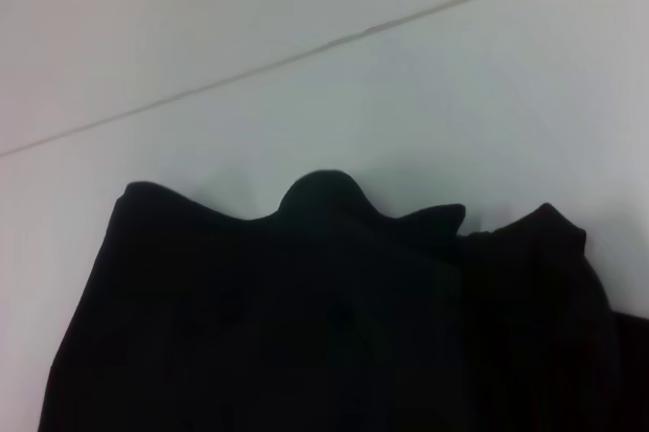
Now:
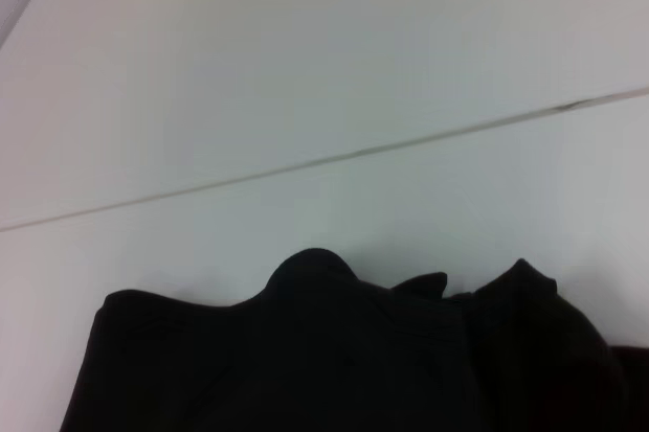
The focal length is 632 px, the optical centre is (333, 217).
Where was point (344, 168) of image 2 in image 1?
[355, 51]
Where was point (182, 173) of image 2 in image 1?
[190, 74]
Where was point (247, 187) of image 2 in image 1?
[256, 82]
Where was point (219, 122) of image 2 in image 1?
[223, 19]
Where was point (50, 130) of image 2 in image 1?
[57, 47]
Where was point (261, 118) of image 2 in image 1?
[266, 10]
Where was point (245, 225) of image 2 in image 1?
[256, 119]
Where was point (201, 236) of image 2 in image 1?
[213, 135]
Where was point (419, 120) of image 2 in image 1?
out of view
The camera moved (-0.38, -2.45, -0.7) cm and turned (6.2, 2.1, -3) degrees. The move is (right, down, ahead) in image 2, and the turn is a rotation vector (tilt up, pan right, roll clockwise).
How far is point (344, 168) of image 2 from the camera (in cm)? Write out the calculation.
In image 1: (355, 51)
Lens distortion: small
Without the rotation = (355, 51) rotated by (-6.2, -2.1, 3) degrees = (338, 123)
Disparity in y = 123 - 168 = -45 px
Pixels from centre = 123 - 217 = -94 px
Depth = (focal length * move down - pixels from centre * move ahead) / disparity = (632 * (-2.45) - (-94) * (-0.7)) / (-45) = (-1548.4 - 65.8) / (-45) = -1614.2 / (-45) = 35.9 cm
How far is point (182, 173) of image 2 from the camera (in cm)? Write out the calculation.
In image 1: (190, 74)
Lens distortion: small
Without the rotation = (190, 74) rotated by (-6.2, -2.1, 3) degrees = (174, 136)
Disparity in y = 136 - 173 = -37 px
Pixels from centre = 136 - 217 = -81 px
Depth = (focal length * move down - pixels from centre * move ahead) / disparity = (632 * (-2.45) - (-81) * (-0.7)) / (-37) = (-1548.4 - 56.7) / (-37) = -1605.1 / (-37) = 43.4 cm
